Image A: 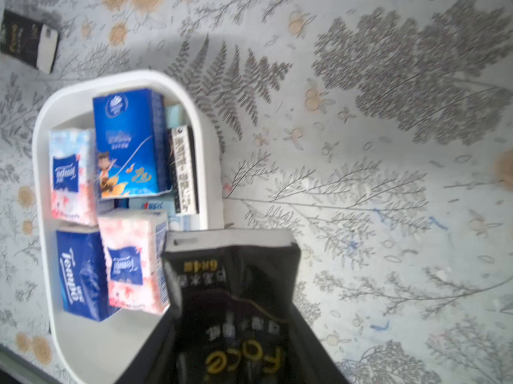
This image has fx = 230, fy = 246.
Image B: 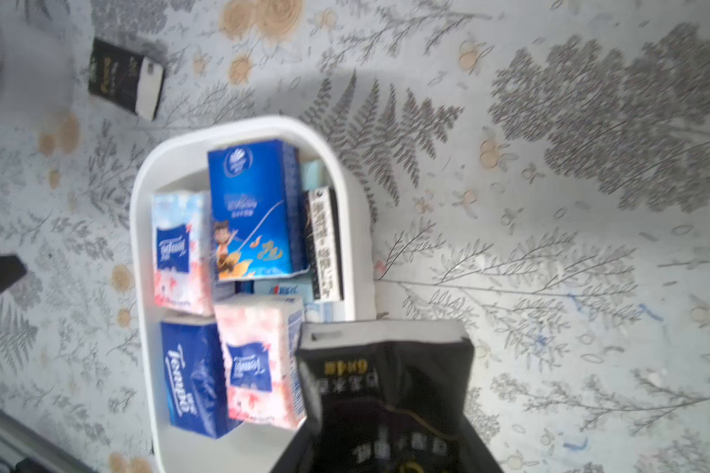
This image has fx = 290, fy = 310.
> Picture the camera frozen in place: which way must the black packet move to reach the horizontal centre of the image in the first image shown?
Right
